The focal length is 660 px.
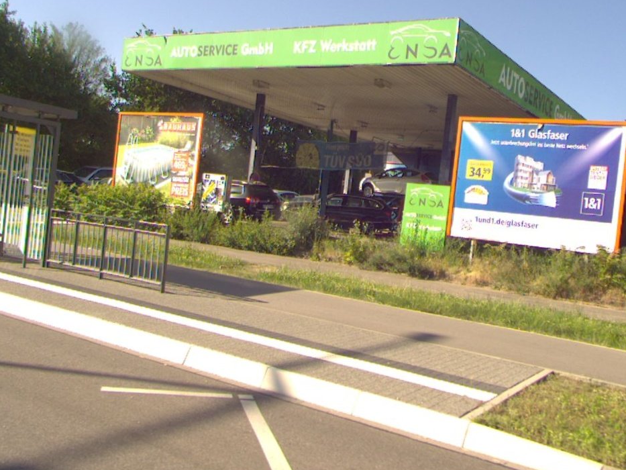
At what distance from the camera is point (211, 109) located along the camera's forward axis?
51049 mm

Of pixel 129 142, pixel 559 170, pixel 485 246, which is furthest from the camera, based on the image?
pixel 129 142

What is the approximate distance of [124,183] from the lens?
21.6 meters

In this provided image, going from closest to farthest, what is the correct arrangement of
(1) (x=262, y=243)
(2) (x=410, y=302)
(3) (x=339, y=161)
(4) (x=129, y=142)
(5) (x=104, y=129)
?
(2) (x=410, y=302) < (1) (x=262, y=243) < (4) (x=129, y=142) < (3) (x=339, y=161) < (5) (x=104, y=129)

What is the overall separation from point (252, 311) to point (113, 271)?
4032mm

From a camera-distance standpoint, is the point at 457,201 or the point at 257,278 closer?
the point at 257,278

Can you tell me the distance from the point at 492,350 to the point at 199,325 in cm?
348

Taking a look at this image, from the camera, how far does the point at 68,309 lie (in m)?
8.27

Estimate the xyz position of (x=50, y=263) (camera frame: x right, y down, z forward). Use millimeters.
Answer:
(-4334, 453, 11429)

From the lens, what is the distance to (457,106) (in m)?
22.1

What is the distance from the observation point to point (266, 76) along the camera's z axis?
21.8 meters

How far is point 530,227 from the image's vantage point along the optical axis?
1427 centimetres

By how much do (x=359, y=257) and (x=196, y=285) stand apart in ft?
18.9

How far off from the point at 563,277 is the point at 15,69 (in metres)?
35.0

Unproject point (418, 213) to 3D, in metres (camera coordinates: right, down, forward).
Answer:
(2.58, -0.49, 15.86)

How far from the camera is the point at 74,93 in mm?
39399

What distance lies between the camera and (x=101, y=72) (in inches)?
1963

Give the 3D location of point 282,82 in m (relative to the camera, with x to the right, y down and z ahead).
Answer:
(-0.97, -4.92, 22.27)

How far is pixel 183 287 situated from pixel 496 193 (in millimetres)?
7513

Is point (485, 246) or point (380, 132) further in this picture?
point (380, 132)

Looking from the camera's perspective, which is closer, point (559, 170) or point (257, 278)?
point (257, 278)

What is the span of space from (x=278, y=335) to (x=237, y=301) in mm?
2374

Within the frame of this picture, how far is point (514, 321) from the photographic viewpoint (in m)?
9.68
